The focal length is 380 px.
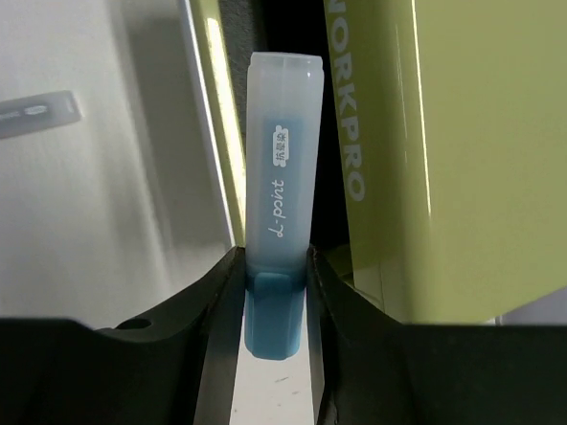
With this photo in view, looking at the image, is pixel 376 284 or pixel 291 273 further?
pixel 376 284

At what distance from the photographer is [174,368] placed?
2.16 inches

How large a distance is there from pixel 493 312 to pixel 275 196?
16.3 cm

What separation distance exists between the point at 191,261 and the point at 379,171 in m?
0.212

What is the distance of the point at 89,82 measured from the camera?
301 mm

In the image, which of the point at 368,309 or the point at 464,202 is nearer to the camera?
the point at 368,309

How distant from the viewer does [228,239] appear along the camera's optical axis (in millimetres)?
222

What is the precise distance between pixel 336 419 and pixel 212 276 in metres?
0.056

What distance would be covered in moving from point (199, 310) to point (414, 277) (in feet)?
0.454

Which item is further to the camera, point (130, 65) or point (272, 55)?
point (130, 65)

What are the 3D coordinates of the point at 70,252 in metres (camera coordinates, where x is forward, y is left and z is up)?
(0.307, 0.174, -0.032)

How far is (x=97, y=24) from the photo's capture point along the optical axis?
11.77 inches

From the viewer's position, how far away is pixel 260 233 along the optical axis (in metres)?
0.127

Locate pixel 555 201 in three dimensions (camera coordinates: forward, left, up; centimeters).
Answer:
(22.2, -16.5, 0.7)

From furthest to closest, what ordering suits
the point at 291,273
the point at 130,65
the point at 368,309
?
the point at 130,65 > the point at 291,273 > the point at 368,309

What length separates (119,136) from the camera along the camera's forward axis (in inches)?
12.32

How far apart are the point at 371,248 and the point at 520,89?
0.120 metres

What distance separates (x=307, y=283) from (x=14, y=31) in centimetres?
30.2

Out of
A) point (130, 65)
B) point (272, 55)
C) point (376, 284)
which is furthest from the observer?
point (130, 65)

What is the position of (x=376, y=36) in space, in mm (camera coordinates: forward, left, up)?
(181, -46, 86)

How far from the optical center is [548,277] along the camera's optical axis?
0.743ft

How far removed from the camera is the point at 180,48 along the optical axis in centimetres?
32.5

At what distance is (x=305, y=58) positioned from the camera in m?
0.109
